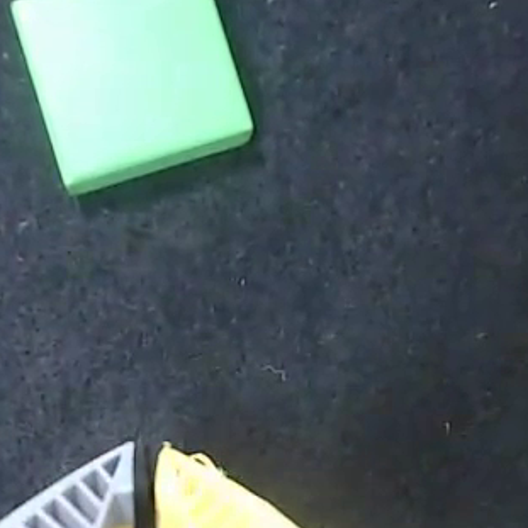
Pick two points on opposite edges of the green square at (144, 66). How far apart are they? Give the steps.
True span ≈ 3.8 cm
Opposite edges: (39, 99), (226, 42)
Span in the image = √((226 - 39)² + (99 - 42)²) = 195 px
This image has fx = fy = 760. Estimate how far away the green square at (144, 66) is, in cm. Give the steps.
Distance = focal length · true span / span in the image = 760 · 3.8 / 195 = 14.8 cm
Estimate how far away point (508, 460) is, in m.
0.15
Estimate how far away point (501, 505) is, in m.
0.15
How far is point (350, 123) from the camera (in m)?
0.16
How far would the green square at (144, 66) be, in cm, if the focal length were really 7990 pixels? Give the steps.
Distance = focal length · true span / span in the image = 7990 · 3.8 / 195 = 155.7 cm
